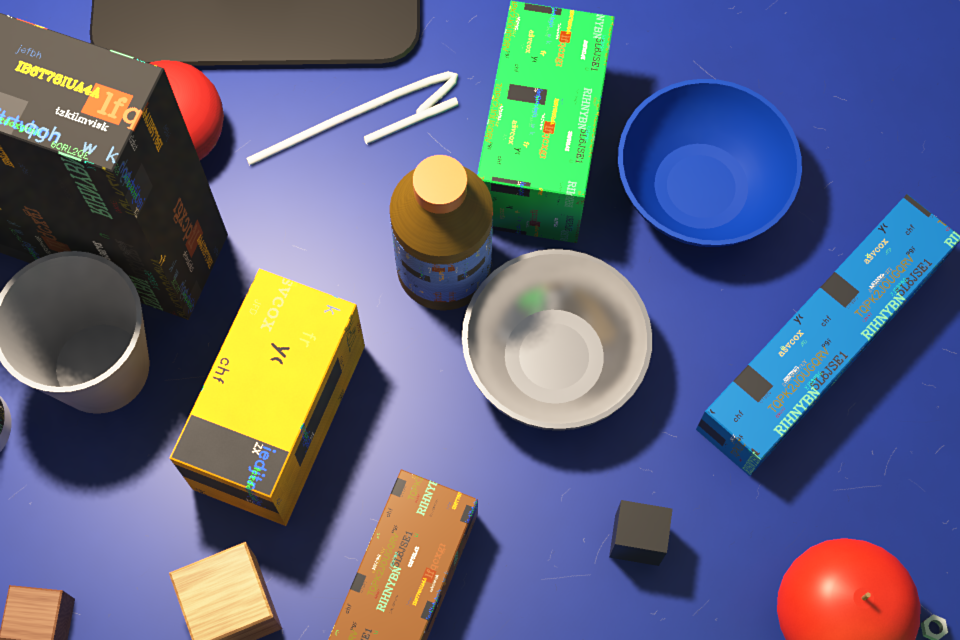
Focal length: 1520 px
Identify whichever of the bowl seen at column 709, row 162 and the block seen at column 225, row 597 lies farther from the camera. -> Seen from the camera, of the bowl seen at column 709, row 162 and the block seen at column 225, row 597 the further one is the bowl.
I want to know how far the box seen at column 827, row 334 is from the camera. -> Relative to the camera, the box seen at column 827, row 334 sits at a depth of 0.905 m.
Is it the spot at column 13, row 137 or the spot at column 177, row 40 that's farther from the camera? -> Out of the spot at column 13, row 137 and the spot at column 177, row 40, the one further from the camera is the spot at column 177, row 40.
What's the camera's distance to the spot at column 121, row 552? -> The depth of the spot at column 121, row 552 is 0.900 m.
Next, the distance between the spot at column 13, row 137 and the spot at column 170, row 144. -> In the real scene, the spot at column 13, row 137 and the spot at column 170, row 144 are separated by 0.089 m, point to point.
